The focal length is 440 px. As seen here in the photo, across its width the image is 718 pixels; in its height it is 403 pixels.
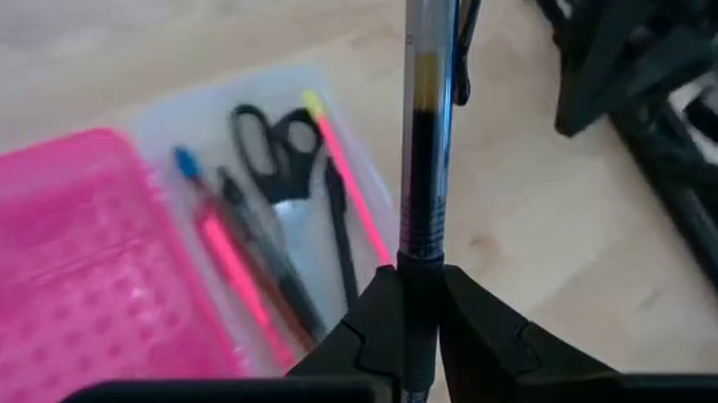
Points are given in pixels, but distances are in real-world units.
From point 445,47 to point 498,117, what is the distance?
0.344 meters

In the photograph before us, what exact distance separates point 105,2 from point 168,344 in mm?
249

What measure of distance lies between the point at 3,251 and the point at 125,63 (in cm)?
14.4

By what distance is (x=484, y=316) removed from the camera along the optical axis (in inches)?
2.99

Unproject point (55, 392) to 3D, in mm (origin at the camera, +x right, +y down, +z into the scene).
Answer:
(-170, 107, 246)

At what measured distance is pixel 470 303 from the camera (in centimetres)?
8.3

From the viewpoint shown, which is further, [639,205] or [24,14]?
[639,205]

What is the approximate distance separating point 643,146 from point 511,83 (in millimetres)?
159

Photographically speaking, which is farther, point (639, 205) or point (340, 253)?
point (639, 205)

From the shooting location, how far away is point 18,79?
289mm

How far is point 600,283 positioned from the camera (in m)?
0.388

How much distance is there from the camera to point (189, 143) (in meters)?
0.308

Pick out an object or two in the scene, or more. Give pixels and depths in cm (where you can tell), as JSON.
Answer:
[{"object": "pen", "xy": [422, 121], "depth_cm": 9.2}, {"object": "clear tray", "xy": [210, 115]}]

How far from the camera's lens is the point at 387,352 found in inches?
2.54

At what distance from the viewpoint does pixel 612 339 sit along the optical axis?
374 millimetres

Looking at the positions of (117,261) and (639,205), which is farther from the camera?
(639,205)

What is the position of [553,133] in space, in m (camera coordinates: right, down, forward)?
(0.193, -0.068, 0.422)

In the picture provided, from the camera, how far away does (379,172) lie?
0.345m
